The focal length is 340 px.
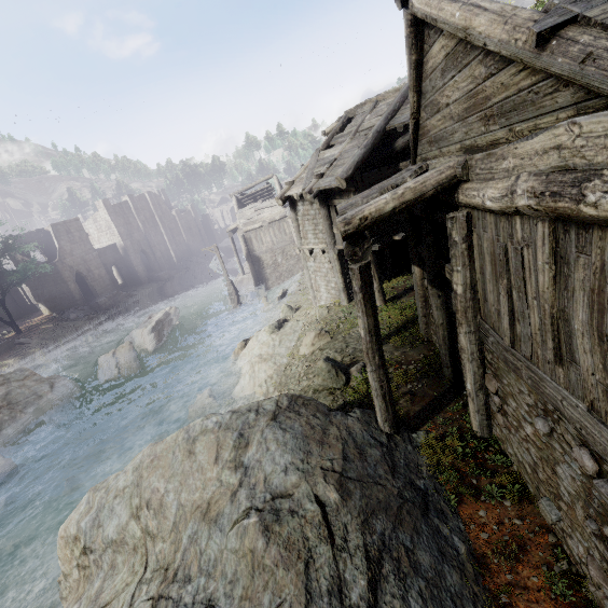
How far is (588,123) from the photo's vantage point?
280cm

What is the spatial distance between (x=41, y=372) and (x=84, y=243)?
2092 centimetres

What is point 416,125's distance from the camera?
771 centimetres

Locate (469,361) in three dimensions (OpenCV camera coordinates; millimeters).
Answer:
(3309, 1151, 6832)

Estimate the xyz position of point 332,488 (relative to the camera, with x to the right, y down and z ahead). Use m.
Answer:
(0.49, 3.15, 5.89)

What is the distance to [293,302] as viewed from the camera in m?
24.2

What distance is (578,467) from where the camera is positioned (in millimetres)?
4180

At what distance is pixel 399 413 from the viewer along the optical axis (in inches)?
345

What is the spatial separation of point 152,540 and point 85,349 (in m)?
31.3

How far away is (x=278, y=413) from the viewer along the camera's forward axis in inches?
305

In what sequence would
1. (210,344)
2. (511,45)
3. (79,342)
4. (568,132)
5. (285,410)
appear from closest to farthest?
(568,132)
(511,45)
(285,410)
(210,344)
(79,342)

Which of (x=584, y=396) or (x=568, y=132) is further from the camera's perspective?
(x=584, y=396)

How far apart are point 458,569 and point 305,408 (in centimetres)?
404

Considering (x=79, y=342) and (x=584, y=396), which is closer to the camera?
(x=584, y=396)

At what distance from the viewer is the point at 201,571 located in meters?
5.12

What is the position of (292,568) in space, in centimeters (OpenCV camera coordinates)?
(-15, 360, 472)

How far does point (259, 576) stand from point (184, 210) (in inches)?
2732

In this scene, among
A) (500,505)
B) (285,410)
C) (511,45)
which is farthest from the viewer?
(285,410)

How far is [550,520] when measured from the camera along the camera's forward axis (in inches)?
201

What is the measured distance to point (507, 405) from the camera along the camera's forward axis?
6.09 meters

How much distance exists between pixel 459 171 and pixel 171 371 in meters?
20.9

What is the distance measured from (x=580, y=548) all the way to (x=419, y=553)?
2.10 meters
